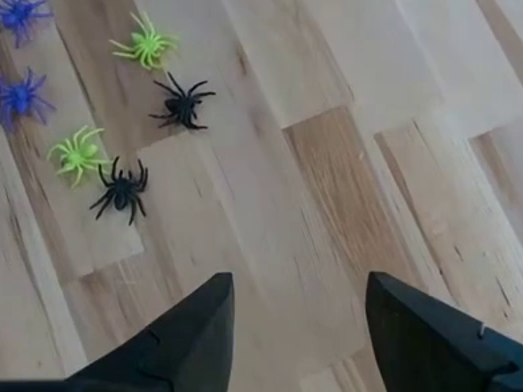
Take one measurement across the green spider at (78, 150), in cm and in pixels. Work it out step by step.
True size ≈ 2.1 cm
Opposite edges: (70, 138), (92, 170)
Size in pixels = √((92 − 70)² + (170 − 138)²) = 39 px
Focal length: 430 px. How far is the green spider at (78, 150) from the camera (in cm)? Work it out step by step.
Depth = focal length × true size ÷ size in pixels = 430 × 2.1 ÷ 39 = 23.2 cm
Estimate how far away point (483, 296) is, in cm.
22.0
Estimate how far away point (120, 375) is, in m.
0.058
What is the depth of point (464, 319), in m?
0.079
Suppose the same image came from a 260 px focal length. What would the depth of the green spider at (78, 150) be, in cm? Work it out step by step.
Depth = focal length × true size ÷ size in pixels = 260 × 2.1 ÷ 39 = 14.0 cm
